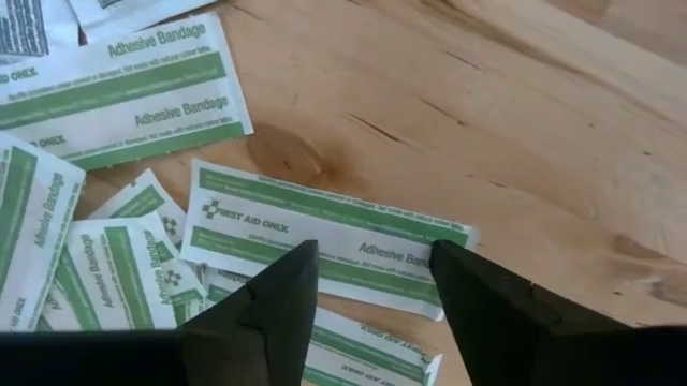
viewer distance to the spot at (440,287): 4.1 in
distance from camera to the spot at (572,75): 3.8 in
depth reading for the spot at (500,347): 2.8 in
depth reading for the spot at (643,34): 3.7 in
